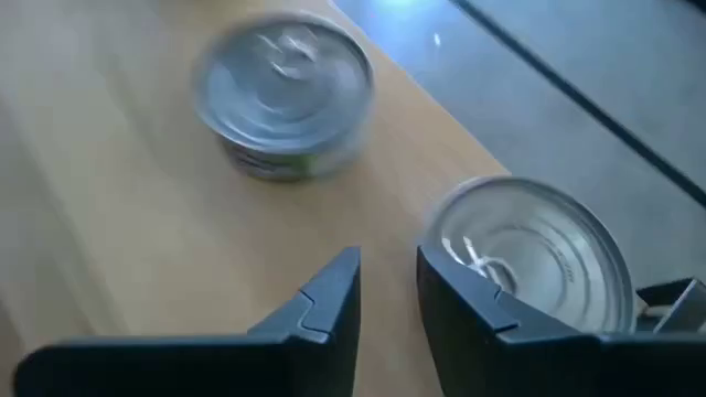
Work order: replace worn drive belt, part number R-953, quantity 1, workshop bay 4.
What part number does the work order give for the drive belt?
The part number is R-953.

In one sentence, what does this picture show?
Two metal cans with pull tabs sit on a light wooden surface, with the dark jaws of a gripper in the foreground.

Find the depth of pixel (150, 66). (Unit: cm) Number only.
21.0

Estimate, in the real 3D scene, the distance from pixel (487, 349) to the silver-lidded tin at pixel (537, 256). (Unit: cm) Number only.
9.9

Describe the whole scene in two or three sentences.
A gripper with two dark jaws is seen from above a pale wooden surface holding a pair of pull-tab cans. Beyond the edge of the wood is a smooth grey floor crossed by a dark line. The image is a little blurry, especially around the can at the upper left.

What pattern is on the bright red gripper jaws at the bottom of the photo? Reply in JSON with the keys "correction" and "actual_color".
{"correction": "The gripper jaws are not bright red, and they look plain.", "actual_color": "dark grey or black"}

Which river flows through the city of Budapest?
The Danube flows through Budapest.

